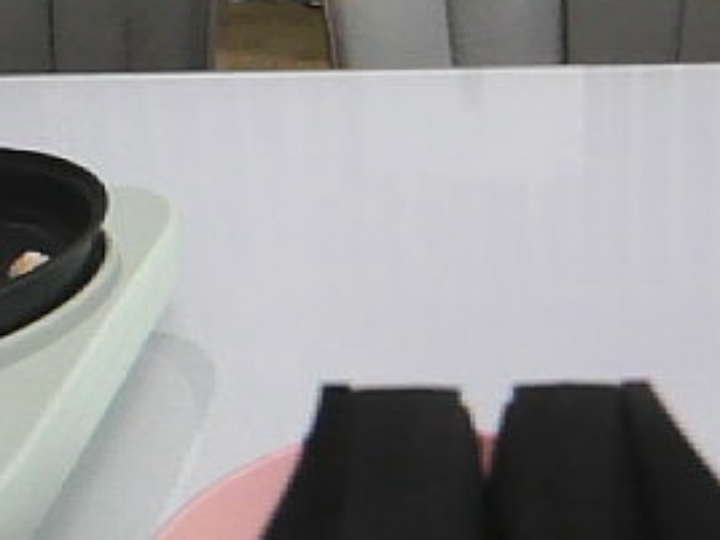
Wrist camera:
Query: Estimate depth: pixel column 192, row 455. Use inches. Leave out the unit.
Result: 19.9
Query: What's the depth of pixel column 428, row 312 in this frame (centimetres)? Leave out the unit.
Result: 59.8
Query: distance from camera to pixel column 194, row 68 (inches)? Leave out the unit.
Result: 61.3
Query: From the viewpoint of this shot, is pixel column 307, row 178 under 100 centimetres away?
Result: Yes
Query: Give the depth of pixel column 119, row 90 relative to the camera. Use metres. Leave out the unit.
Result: 0.916
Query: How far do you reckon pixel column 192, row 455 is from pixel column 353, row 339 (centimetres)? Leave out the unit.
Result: 10.1
